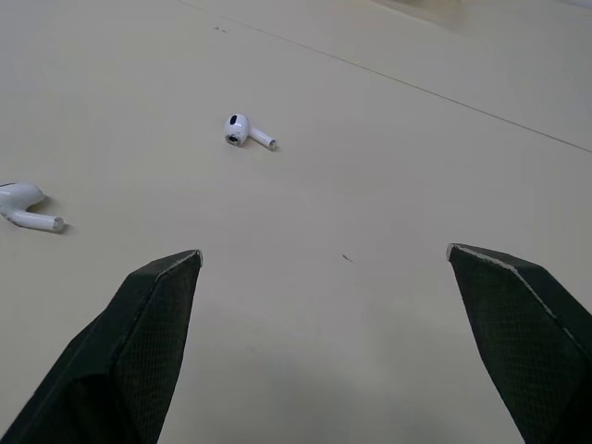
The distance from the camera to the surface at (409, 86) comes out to 29 cm.
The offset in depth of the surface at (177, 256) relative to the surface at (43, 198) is -8 cm.
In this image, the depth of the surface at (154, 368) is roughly 7 cm.
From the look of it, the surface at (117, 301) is 7 cm from the camera.
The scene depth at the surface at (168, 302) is 8 cm.
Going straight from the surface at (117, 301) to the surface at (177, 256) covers 3 cm.
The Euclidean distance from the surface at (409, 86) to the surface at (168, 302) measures 28 cm.
